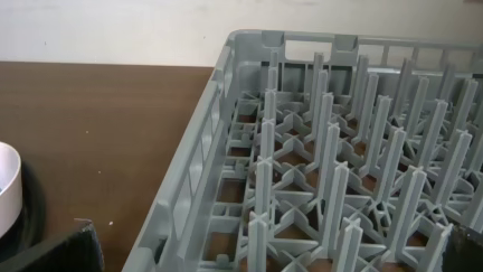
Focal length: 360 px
How far away along the pointing direction is the grey rack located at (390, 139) from the gripper fingertips (mm)? Number only.
190

Left or right of the gripper: the grey rack?
right

